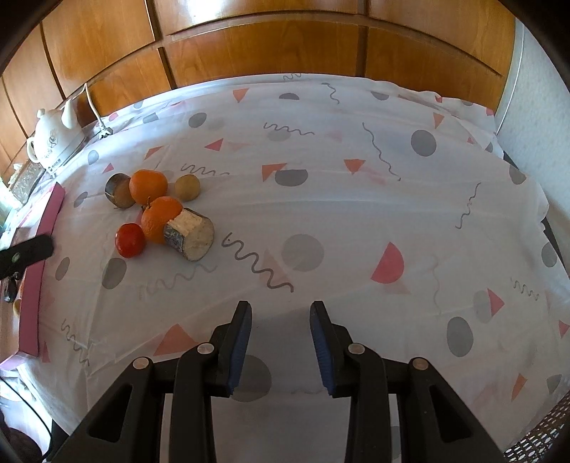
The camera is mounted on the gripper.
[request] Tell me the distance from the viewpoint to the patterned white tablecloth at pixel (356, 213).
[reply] about 17.1 cm
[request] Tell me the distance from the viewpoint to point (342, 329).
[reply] about 9.2 cm
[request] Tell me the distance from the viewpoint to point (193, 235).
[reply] about 14.1 cm
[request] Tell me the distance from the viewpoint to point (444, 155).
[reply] about 17.6 cm
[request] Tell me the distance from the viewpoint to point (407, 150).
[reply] about 19.8 cm
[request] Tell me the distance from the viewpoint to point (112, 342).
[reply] about 12.0 cm
